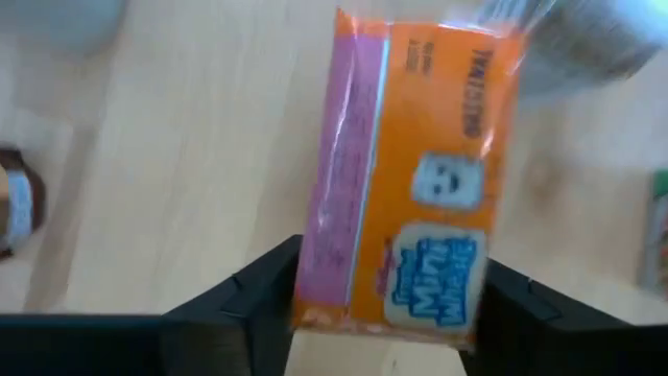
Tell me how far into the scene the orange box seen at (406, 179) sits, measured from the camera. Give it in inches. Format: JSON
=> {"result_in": 2.6}
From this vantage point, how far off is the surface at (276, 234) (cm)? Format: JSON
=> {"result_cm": 19.3}
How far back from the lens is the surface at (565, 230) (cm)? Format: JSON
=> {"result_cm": 19.8}
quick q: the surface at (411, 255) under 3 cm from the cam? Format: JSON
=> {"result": false}
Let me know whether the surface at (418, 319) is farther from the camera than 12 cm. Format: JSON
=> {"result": false}
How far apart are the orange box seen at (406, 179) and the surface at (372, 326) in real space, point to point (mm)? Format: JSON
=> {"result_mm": 31}
